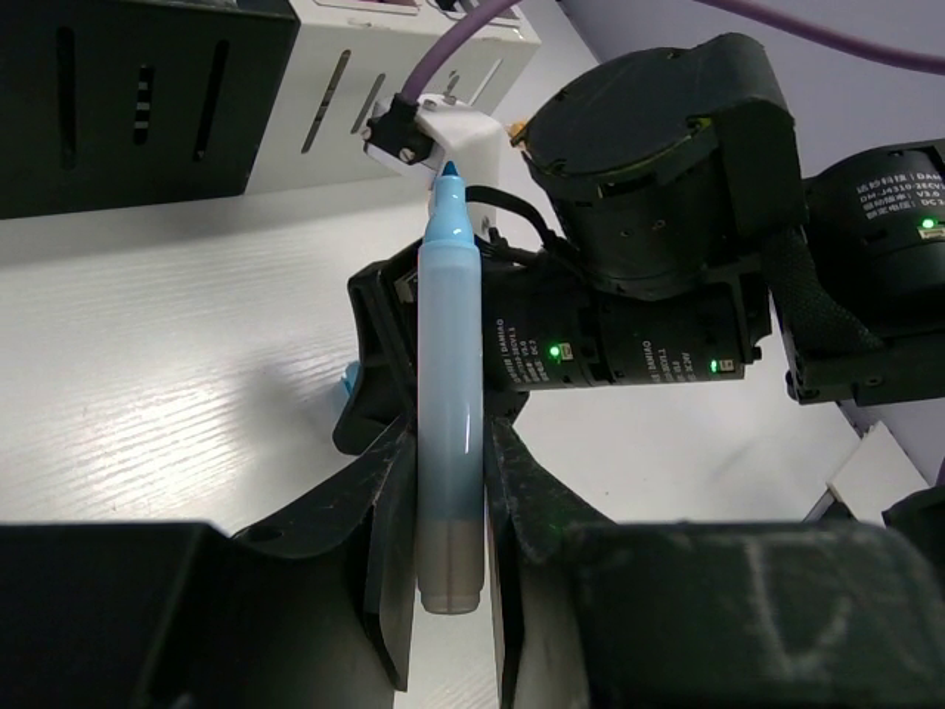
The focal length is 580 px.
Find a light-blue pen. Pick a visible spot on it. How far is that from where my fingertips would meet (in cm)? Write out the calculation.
Where the fingertips would meet: at (454, 425), depth: about 14.9 cm
Light-blue pen: at (451, 564), depth: about 4.3 cm
Ahead = object depth - fingertip depth = 4.3 - 14.9 = -10.6 cm
Right of the fingertips: about 0.4 cm
Down from the fingertips: about -0.1 cm
Total distance = sqrt(ahead^2 + right^2 + down^2) = sqrt((-10.6)^2 + 0.4^2 + (-0.1)^2) = 10.6 cm
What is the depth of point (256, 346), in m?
0.318
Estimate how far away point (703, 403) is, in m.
0.512
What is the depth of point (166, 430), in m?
0.274
